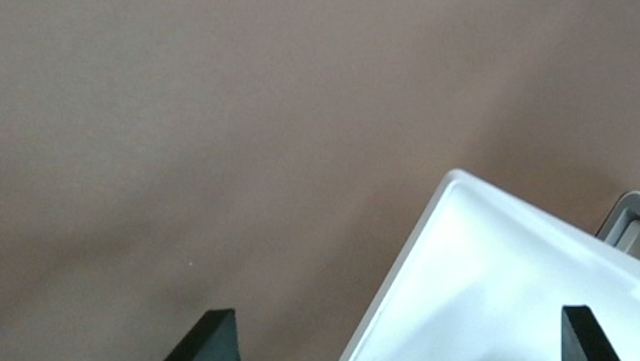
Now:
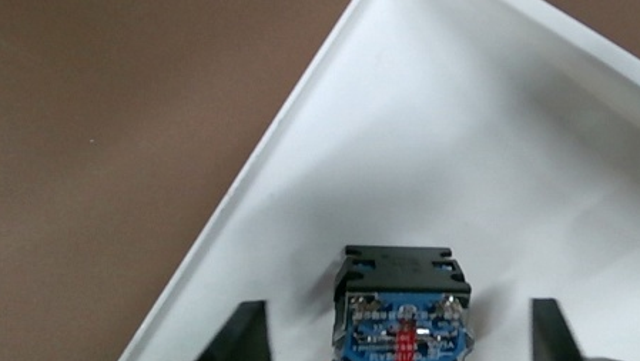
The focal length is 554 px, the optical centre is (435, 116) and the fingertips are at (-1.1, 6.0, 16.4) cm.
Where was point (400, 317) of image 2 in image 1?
out of view
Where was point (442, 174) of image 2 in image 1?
[501, 325]
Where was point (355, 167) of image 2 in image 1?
[434, 334]
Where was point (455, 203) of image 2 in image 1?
[513, 346]
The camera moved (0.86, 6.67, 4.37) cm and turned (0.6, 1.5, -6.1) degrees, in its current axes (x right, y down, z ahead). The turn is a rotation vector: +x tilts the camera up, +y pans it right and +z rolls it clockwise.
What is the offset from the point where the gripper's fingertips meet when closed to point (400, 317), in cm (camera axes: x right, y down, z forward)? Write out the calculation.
Same point in image 1: out of view, so can't triangulate
Depth ~ 14.2 cm
Right of the camera = (x - centre x) * depth / focal length = (400 - 435) * 14.2 / 554 = -0.9 cm
Down from the camera = (y - centre y) * depth / focal length = (317 - 116) * 14.2 / 554 = 5.2 cm
From the fingertips = (right, down, depth) - fingertips = (-0.9, 5.2, 14.2) - (-1.1, 6.0, 16.4) = (0.2, -0.8, -2.2) cm
Between the fingers? maybe
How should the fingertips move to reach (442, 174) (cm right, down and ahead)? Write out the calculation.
Same point in image 1: (501, 325)
Lens distortion: small
With the camera's turn undone = (501, 325) rotated by (-0.6, -1.5, 6.1) degrees = (464, 336)
Shift in y = 336 - 174 = 162 px
Pixels from centre = 336 - 116 = 220 px
Depth = (focal length * move down - pixels from centre * move ahead) / shift = (554 * 6.67 - 220 * 4.37) / 162 = (3695.18 - 961.4) / 162 = 2733.78 / 162 = 16.9 cm
Right of the camera = (x - centre x) * depth / focal length = (442 - 435) * 16.9 / 554 = 0.2 cm
Down from the camera = (y - centre y) * depth / focal length = (174 - 116) * 16.9 / 554 = 1.8 cm
From the fingertips = (right, down, depth) - fingertips = (0.2, 1.8, 16.9) - (-1.1, 6.0, 16.4) = (1.3, -4.2, 0.5) cm
Between the fingers? no
